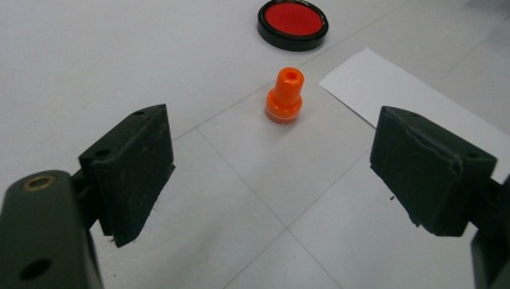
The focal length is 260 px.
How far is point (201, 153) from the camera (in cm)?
17.0
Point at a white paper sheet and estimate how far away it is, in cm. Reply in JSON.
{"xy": [421, 102], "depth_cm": 21.8}
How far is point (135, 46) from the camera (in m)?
0.219
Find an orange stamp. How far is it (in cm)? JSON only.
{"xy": [285, 95], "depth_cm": 17.5}
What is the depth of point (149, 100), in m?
0.189
